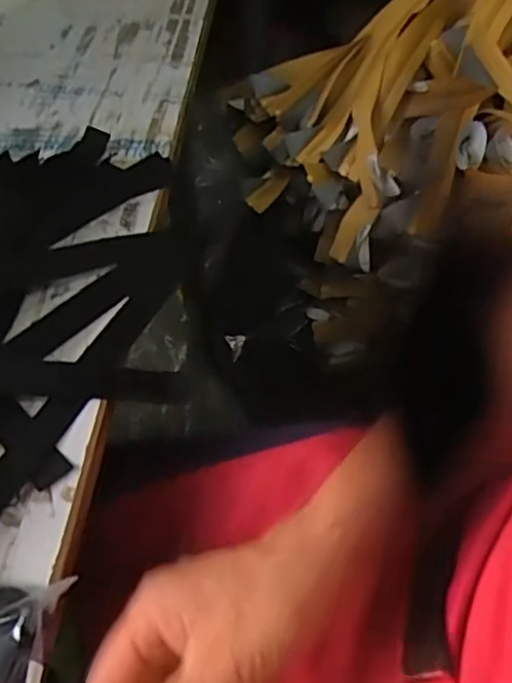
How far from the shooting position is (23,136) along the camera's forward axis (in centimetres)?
61.1

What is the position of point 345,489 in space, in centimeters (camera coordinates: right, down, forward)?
(4.2, 6.9, 30.4)

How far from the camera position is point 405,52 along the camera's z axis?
0.656 m

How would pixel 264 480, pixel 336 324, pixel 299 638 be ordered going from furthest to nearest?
pixel 336 324 > pixel 264 480 > pixel 299 638

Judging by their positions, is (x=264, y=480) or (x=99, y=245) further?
(x=99, y=245)

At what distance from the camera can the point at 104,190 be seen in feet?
1.809

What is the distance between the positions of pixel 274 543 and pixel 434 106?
0.493 metres

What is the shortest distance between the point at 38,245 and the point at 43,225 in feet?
0.070

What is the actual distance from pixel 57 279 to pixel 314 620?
32.7 centimetres

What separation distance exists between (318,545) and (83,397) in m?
0.205

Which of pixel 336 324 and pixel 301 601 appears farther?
pixel 336 324

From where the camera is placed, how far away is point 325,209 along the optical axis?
2.271 ft

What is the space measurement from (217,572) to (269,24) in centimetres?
124.3

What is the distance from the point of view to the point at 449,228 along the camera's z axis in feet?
2.003

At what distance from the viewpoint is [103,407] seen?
422 mm

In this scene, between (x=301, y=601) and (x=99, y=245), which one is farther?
(x=99, y=245)

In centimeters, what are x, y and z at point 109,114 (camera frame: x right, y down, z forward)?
(-14.7, -22.8, 63.0)

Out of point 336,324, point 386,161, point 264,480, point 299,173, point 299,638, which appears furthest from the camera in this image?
point 336,324

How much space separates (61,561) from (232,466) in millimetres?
134

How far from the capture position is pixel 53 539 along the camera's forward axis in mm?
373

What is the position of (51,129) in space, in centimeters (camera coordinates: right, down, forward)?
(-20.1, -20.8, 61.5)

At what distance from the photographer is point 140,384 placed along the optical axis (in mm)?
446

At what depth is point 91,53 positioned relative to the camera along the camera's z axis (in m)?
0.704
